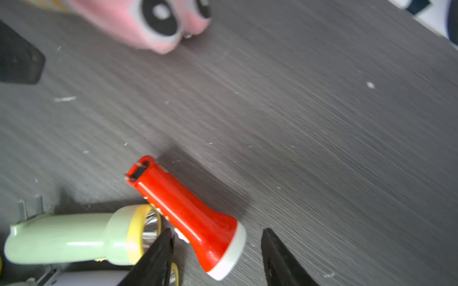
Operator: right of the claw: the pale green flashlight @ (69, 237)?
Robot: No
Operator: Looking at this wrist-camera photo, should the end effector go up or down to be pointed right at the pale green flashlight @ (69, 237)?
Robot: Down
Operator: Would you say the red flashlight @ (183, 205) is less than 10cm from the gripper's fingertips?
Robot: Yes
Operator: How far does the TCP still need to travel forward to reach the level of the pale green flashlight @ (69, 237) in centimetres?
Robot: 2.5cm
